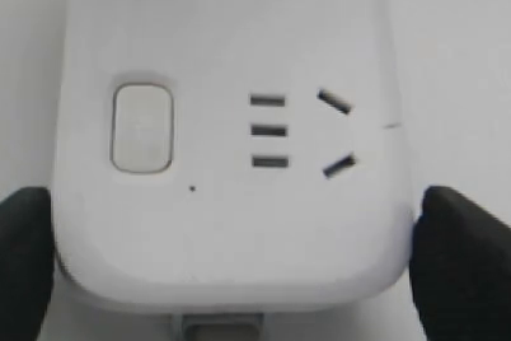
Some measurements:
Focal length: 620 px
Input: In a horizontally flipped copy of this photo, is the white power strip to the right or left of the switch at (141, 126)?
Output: left
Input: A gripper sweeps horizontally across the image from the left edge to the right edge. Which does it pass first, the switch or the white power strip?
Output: the switch
